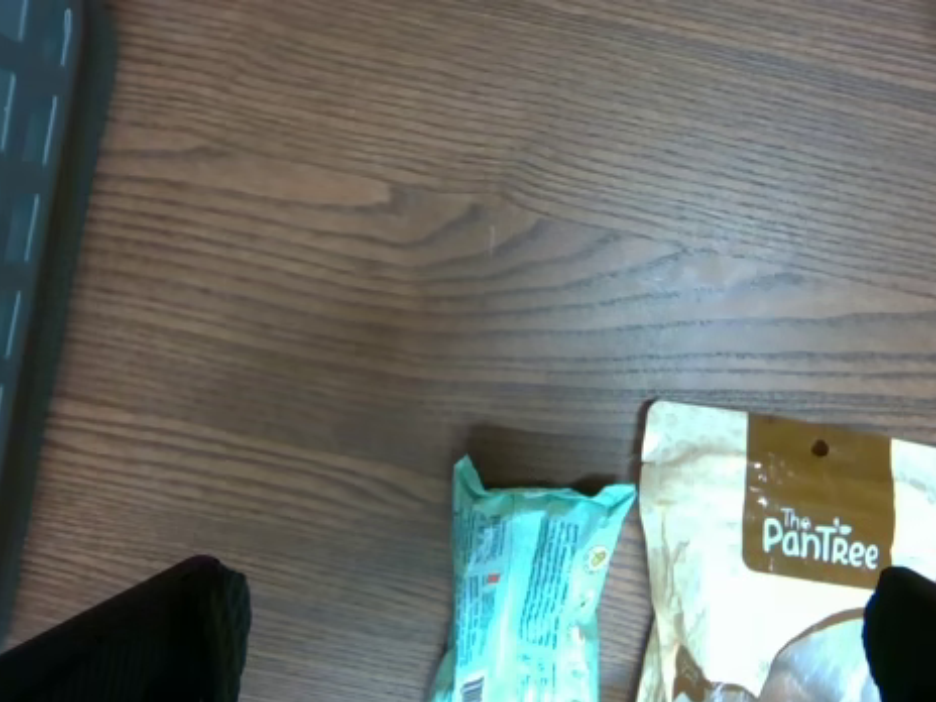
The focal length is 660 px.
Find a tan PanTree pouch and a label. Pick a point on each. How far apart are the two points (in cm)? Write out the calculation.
Tan PanTree pouch: at (787, 505), depth ~ 27.3 cm
Label: at (820, 473), depth ~ 28.1 cm
Offset across the image ~ 2.1 cm
Depth offset = 28.1 - 27.3 = 0.8 cm
Straight-line distance = sqrt(offset across the image**2 + depth offset**2) = sqrt(2.1**2 + 0.8**2) = 2.2 cm
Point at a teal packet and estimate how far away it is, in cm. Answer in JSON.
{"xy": [533, 535], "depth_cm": 26.7}
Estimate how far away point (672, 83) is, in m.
0.286
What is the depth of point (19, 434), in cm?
26.1
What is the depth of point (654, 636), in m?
0.296
